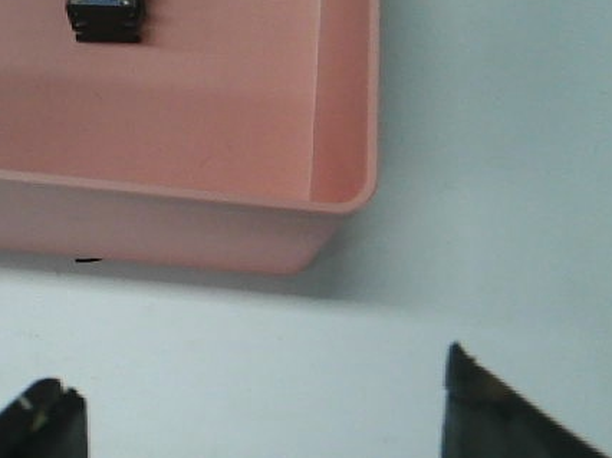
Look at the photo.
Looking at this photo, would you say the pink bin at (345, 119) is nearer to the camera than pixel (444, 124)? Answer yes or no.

yes

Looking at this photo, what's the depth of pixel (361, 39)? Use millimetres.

around 266 millimetres

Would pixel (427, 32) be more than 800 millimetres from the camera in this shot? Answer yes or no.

no

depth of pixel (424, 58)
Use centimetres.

around 38.4 centimetres

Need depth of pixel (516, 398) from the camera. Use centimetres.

around 10.2 centimetres

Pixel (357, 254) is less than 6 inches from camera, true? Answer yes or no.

no

